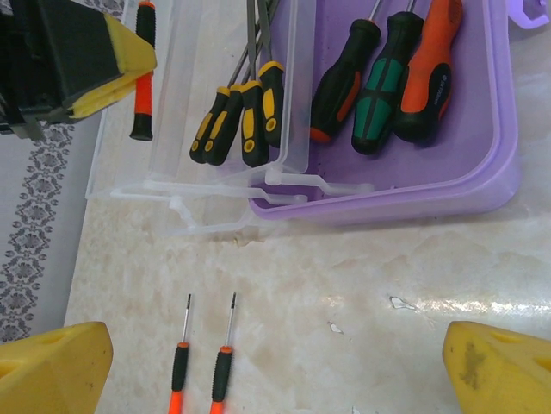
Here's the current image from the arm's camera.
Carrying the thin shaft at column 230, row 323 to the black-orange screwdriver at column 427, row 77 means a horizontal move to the right in the frame.
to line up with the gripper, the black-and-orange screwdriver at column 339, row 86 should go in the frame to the left.
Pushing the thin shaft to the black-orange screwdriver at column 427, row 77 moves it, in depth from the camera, closer
